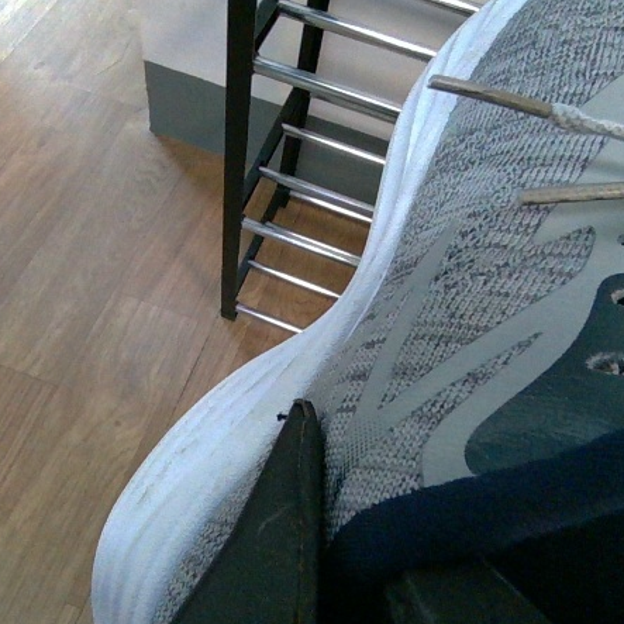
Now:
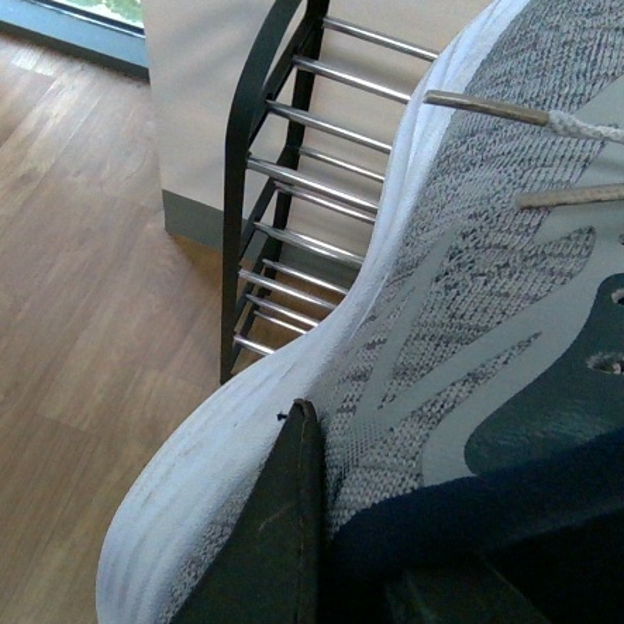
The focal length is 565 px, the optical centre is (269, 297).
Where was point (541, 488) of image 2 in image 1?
on the gripper
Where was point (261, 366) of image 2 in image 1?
moved
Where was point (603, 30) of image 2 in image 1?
moved
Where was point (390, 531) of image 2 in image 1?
on the gripper
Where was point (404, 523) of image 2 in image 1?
on the gripper
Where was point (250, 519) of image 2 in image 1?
on the gripper
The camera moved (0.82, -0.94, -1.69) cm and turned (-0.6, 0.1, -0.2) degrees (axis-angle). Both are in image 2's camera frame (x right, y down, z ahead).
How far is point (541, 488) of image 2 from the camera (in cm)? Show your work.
Same point in image 1: it moves with the camera, so can't triangulate
Estimated depth ≈ 6.2 cm
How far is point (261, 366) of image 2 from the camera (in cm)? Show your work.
Same point in image 1: it moved, so can't triangulate
Estimated depth ≈ 14.1 cm
